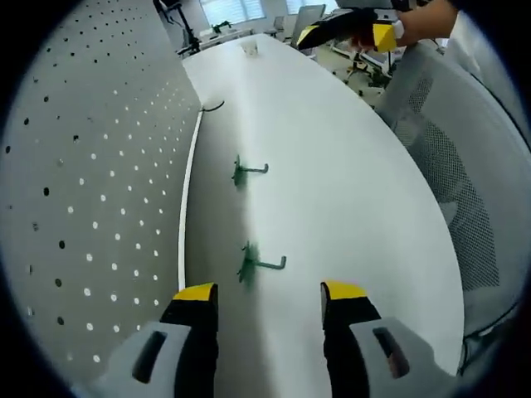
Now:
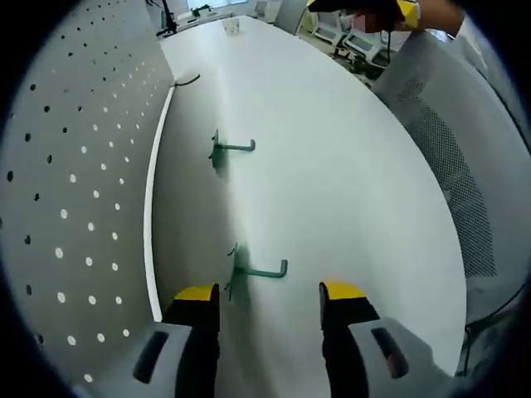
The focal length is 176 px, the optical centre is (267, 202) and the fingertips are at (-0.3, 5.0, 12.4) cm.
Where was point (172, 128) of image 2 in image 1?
[201, 156]
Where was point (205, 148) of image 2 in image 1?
[228, 169]
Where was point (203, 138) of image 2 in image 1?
[227, 162]
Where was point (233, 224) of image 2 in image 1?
[248, 227]
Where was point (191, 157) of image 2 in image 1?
[217, 177]
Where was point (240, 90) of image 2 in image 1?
[258, 117]
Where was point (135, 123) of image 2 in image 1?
[159, 146]
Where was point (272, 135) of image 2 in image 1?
[286, 156]
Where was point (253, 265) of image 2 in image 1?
[261, 258]
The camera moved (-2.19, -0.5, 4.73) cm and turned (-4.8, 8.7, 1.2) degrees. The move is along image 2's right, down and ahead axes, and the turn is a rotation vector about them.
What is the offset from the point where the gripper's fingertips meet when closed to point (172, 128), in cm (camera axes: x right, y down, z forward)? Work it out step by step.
Match in image 1: (201, 156)
Lens distortion: significant, but it mostly cancels in the depth
Corrected for the turn = (201, 156) rotated by (4.8, -8.7, -1.2) degrees = (165, 138)
Disparity in y = 138 - 128 = 10 px
Pixels from centre = 138 - 202 = -64 px
Depth = (focal length * move down - pixels from centre * move ahead) / disparity = (176 * (-0.5) - (-64) * 4.73) / 10 = (-88 - (-302.72)) / 10 = 214.72 / 10 = 21.5 cm
Right of the camera: about -14.1 cm
Down from the camera: about -10.8 cm
Offset = (right, down, depth) - fingertips = (-14.1, -10.8, 21.5) - (-0.3, 5.0, 12.4) = (-13.8, -15.8, 9.1) cm
Between the fingers? no
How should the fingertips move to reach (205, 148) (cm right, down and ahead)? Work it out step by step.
Match in image 1: (228, 169)
Lens distortion: small
Corrected for the turn = (228, 169) rotated by (4.8, -8.7, -1.2) degrees = (197, 153)
Disparity in x = 197 - 205 = -8 px, too small to triangulate
Estimated depth: about 18.4 cm
Right of the camera: about -7.1 cm
Down from the camera: about -6.2 cm
Offset = (right, down, depth) - fingertips = (-7.1, -6.2, 18.4) - (-0.3, 5.0, 12.4) = (-6.8, -11.2, 6.0) cm
Between the fingers? no
